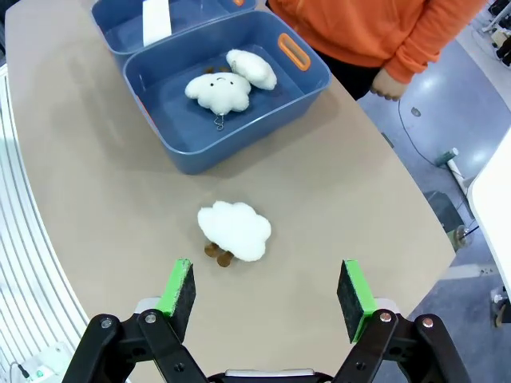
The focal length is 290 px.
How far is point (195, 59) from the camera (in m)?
0.466
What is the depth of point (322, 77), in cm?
43.7
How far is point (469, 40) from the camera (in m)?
2.339
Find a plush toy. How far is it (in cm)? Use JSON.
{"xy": [233, 230], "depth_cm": 38.0}
